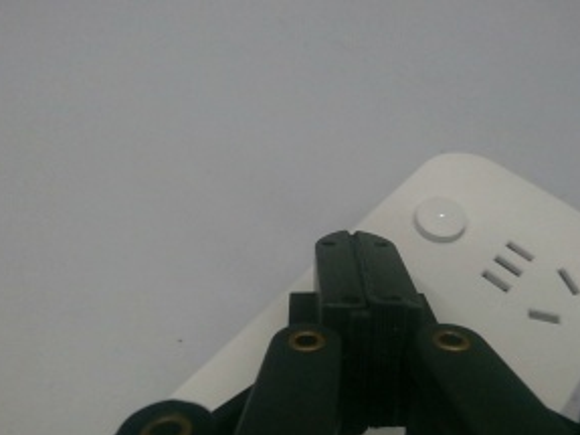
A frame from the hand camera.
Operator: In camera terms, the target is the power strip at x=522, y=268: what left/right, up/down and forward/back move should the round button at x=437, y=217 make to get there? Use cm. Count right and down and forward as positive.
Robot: 2.1, 1.5, -0.8
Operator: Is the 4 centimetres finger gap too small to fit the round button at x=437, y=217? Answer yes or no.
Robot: No
